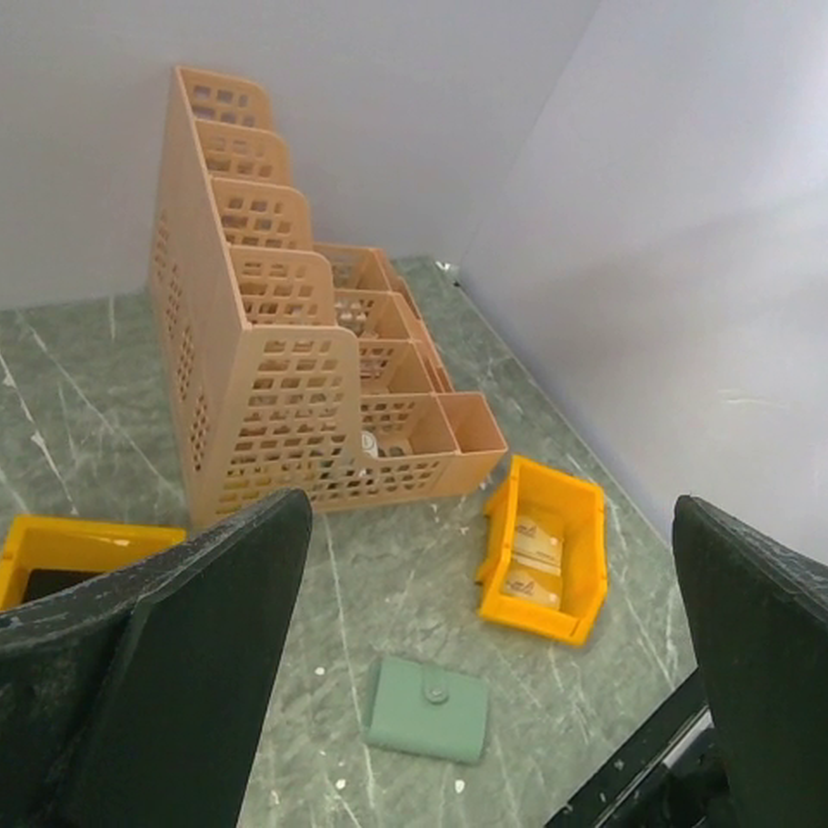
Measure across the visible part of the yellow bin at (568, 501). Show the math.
Real size ≈ 18.4 cm
Opposite edges: (523, 628), (567, 474)
Size in pixels = √((567 - 523)² + (628 - 474)²) = 160 px
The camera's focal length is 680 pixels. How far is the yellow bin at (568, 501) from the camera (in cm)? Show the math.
Distance from the camera = focal length × real size / size in pixels = 680 × 18.4 / 160 = 78.2 cm
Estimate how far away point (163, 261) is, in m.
0.68
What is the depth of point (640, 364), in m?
0.91
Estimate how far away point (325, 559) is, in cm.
67.3
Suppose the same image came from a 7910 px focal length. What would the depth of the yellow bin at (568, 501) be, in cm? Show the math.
Distance from the camera = focal length × real size / size in pixels = 7910 × 18.4 / 160 = 909.6 cm
